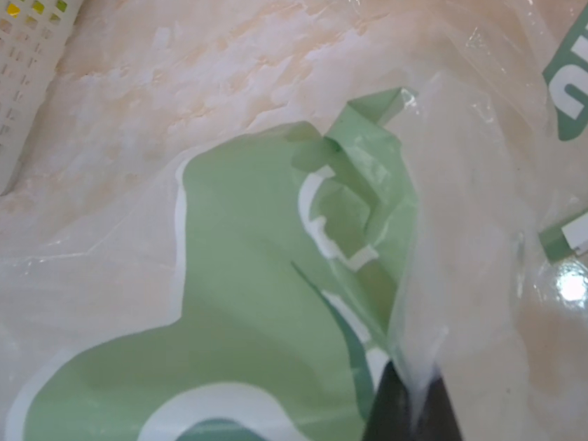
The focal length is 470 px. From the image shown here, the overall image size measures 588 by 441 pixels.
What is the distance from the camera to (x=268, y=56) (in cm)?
27.4

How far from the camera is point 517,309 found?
0.183 m

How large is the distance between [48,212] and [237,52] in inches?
5.59

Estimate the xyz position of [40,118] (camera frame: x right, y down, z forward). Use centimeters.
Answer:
(-15.8, -6.6, 35.6)

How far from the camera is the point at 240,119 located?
275mm

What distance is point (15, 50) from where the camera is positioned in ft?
1.073

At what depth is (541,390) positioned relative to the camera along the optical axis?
0.176 meters

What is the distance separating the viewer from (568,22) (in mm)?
138

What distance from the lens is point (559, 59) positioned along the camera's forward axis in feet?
0.471

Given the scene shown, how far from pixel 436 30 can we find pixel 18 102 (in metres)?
0.262

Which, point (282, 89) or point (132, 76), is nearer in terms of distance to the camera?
point (282, 89)

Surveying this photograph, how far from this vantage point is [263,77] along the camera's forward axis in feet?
0.896

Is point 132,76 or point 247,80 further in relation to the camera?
point 132,76

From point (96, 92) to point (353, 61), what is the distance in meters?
0.177

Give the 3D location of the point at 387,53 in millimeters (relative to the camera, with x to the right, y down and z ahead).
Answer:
(49, -82, 236)

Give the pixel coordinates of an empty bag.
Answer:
(198,378)

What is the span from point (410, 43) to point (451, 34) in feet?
0.074
